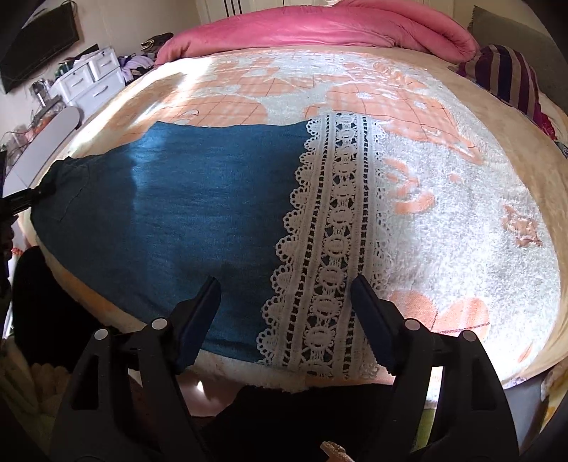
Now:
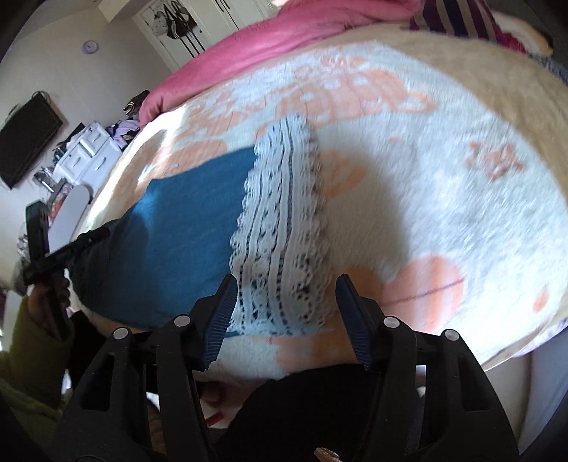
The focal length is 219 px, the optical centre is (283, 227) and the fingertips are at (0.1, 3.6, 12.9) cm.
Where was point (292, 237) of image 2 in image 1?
[369, 246]
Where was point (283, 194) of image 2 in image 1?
[356, 191]
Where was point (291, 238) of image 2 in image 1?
[368, 247]
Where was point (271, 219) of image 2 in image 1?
[342, 215]
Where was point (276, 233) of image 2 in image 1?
[350, 235]
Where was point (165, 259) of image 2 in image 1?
[161, 227]
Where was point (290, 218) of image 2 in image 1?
[366, 221]
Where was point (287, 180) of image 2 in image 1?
[360, 177]
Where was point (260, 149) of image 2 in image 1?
[315, 130]
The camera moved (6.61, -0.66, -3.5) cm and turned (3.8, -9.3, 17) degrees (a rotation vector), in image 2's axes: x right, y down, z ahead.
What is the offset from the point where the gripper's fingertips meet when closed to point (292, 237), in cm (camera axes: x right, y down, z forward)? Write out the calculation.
Same point in image 1: (369, 246)
Lens distortion: small
With the camera's turn undone = (369, 246) rotated by (-3.8, 9.3, -17) degrees = (418, 229)
Disparity in x = 418 - 292 = 126 px
Pixels from centre = 418 - 283 = 135 px
Depth = (focal length * move right - pixels from centre * move ahead) / disparity = (219 * 6.61 - 135 * (-3.5)) / 126 = (1447.59 - (-472.5)) / 126 = 1920.09 / 126 = 15.2 cm
Right of the camera = (x - centre x) * depth / focal length = (292 - 283) * 15.2 / 219 = 0.6 cm
Down from the camera = (y - centre y) * depth / focal length = (237 - 227) * 15.2 / 219 = 0.7 cm
From the fingertips = (right, down, depth) - fingertips = (0.6, 0.7, 15.2) - (0.1, 3.6, 12.9) = (0.5, -2.9, 2.3) cm
Is that point where the fingertips would close? no
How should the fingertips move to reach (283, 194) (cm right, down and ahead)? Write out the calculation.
Same point in image 1: (356, 191)
Lens distortion: small
With the camera's turn undone = (356, 191) rotated by (-3.8, 9.3, -17) degrees = (384, 178)
Disparity in x = 384 - 283 = 101 px
Pixels from centre = 384 - 283 = 101 px
Depth = (focal length * move right - pixels from centre * move ahead) / disparity = (219 * 6.61 - 101 * (-3.5)) / 101 = (1447.59 - (-353.5)) / 101 = 1801.09 / 101 = 17.8 cm
Right of the camera = (x - centre x) * depth / focal length = (283 - 283) * 17.8 / 219 = 0.0 cm
Down from the camera = (y - centre y) * depth / focal length = (194 - 227) * 17.8 / 219 = -2.7 cm
From the fingertips = (right, down, depth) - fingertips = (0.0, -2.7, 17.8) - (0.1, 3.6, 12.9) = (-0.1, -6.3, 4.9) cm
Is that point where the fingertips would close? no
